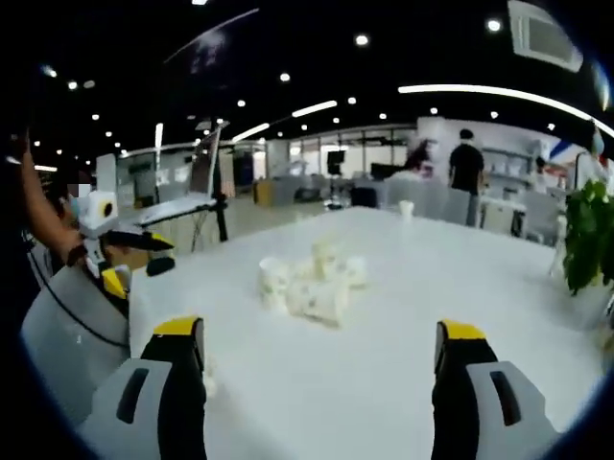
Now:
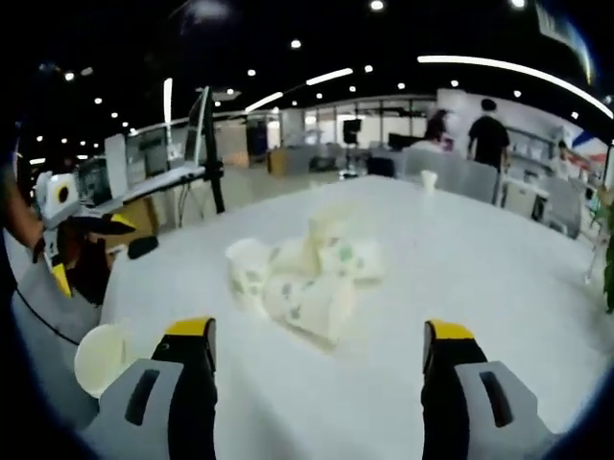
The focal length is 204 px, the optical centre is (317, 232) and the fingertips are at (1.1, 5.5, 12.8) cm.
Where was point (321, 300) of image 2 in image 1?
[329, 295]
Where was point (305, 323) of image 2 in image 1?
[319, 310]
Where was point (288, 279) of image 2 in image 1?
[305, 283]
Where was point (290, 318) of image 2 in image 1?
[307, 308]
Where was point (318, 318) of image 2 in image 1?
[329, 306]
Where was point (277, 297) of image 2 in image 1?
[298, 295]
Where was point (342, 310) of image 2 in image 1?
[342, 304]
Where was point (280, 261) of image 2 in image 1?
[297, 271]
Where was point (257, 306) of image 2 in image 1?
[280, 303]
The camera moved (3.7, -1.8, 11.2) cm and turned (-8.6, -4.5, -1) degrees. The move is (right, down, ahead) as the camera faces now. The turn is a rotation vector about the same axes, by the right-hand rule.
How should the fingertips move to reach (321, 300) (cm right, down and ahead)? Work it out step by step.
Same point in image 1: (329, 295)
Lens distortion: small
With the camera's turn undone = (329, 295) rotated by (8.6, 4.5, 1) degrees = (344, 263)
Shift in y = 263 - 300 = -37 px
Pixels from centre = 263 - 232 = 31 px
Depth = (focal length * move down - pixels from centre * move ahead) / shift = (204 * (-1.8) - 31 * 11.2) / (-37) = (-367.2 - 347.2) / (-37) = -714.4 / (-37) = 19.3 cm
Right of the camera ≈ 0.4 cm
Down from the camera ≈ 6.8 cm
Offset = (right, down, depth) - fingertips = (0.4, 6.8, 19.3) - (1.1, 5.5, 12.8) = (-0.7, 1.3, 6.5) cm
Between the fingers? no
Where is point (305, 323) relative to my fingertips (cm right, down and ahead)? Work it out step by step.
Same point in image 1: (319, 310)
Lens distortion: small
With the camera's turn undone = (319, 310) rotated by (8.6, 4.5, 1) degrees = (334, 277)
Shift in y = 277 - 323 = -46 px
Pixels from centre = 277 - 232 = 45 px
Depth = (focal length * move down - pixels from centre * move ahead) / shift = (204 * (-1.8) - 45 * 11.2) / (-46) = (-367.2 - 504) / (-46) = -871.2 / (-46) = 18.9 cm
Right of the camera ≈ -1.2 cm
Down from the camera ≈ 9.1 cm
Offset = (right, down, depth) - fingertips = (-1.2, 9.1, 18.9) - (1.1, 5.5, 12.8) = (-2.3, 3.6, 6.1) cm
Between the fingers? no
